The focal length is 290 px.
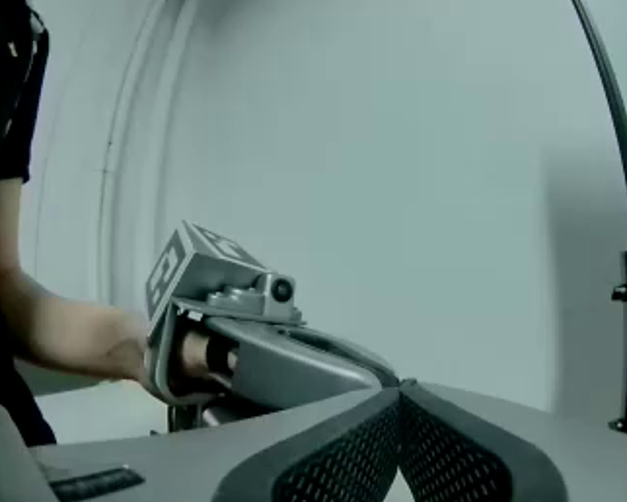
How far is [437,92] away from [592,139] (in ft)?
1.530

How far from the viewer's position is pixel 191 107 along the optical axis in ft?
4.870

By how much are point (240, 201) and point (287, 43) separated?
70.2cm

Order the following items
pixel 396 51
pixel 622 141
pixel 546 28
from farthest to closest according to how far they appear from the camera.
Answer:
pixel 396 51 > pixel 546 28 > pixel 622 141

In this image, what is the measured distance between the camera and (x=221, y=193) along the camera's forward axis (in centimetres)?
128.8

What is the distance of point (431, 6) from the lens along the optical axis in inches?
29.85

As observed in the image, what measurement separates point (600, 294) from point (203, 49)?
2.067 meters

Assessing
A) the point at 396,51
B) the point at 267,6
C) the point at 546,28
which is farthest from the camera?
the point at 267,6

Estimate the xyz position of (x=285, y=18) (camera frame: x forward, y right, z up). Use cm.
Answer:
(116.2, -19.2, 104.8)

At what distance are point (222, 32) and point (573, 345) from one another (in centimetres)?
208.9

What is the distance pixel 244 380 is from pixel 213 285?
72 mm

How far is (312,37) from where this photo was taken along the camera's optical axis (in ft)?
3.449

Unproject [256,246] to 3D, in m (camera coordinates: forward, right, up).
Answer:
(1.142, -0.216, 0.017)

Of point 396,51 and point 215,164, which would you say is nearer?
point 396,51

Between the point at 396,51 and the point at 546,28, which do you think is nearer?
the point at 546,28

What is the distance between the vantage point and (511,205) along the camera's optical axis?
0.622 meters

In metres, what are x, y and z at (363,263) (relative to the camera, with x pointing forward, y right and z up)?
(0.875, 0.146, -0.039)

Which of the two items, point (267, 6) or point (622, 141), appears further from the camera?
point (267, 6)

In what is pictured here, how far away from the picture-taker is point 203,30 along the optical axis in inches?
57.75

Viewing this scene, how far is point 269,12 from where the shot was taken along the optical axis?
4.052 feet

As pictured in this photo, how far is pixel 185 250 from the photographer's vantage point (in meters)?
0.201

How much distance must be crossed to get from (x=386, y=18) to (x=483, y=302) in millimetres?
1021

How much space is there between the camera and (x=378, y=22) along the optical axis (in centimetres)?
87.7
